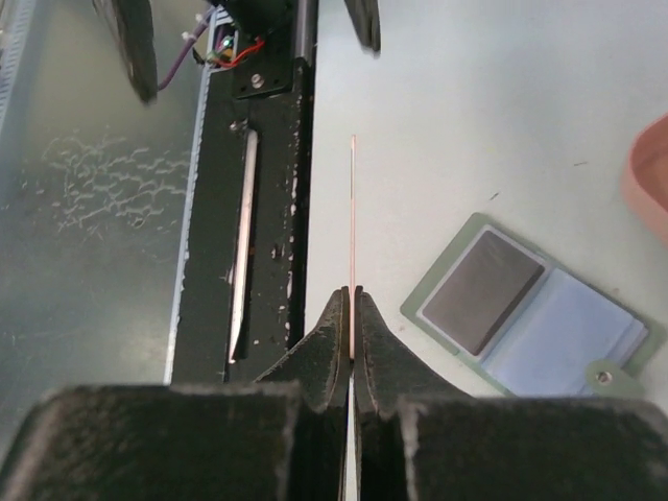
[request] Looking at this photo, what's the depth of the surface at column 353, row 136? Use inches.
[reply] I'd say 17.2 in.
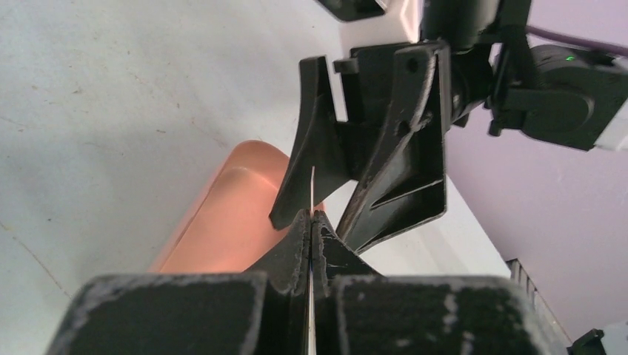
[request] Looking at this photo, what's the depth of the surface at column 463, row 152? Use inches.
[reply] I'd say 28.4 in.
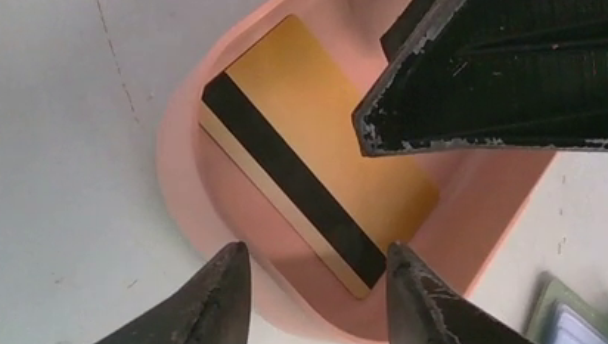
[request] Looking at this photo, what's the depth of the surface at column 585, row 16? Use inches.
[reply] I'd say 5.1 in.
